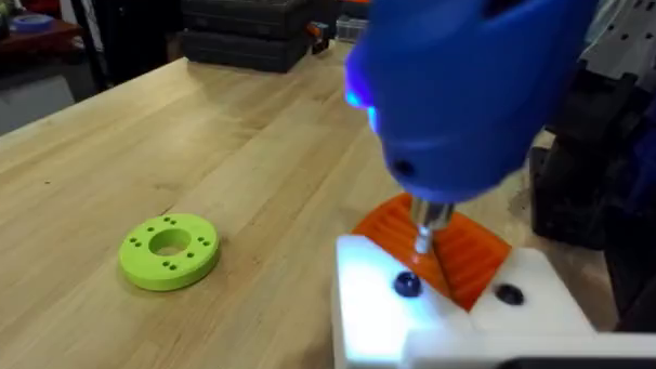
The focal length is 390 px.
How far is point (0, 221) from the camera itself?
0.405 metres

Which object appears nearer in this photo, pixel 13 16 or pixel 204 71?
pixel 204 71

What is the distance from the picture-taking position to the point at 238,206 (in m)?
0.447

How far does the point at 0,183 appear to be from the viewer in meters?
0.459

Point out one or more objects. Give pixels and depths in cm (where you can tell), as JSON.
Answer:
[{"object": "lime-green disc", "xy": [171, 250], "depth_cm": 37.9}, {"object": "white mount", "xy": [376, 319]}]

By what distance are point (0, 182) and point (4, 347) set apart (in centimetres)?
25.4

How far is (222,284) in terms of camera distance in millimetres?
355

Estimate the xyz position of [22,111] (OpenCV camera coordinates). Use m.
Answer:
(-1.037, -0.246, 1.314)

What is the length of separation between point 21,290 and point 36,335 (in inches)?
2.31

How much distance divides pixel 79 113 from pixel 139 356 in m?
0.477

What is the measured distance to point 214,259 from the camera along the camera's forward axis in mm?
367

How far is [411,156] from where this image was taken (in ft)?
0.284

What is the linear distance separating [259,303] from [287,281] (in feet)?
0.113

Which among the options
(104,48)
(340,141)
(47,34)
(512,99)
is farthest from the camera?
(104,48)

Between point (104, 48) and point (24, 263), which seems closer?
point (24, 263)

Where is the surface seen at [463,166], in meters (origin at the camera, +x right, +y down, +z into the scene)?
(0.029, -0.004, 0.085)

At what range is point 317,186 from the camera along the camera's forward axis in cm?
48.8

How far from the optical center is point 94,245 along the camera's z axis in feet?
1.262
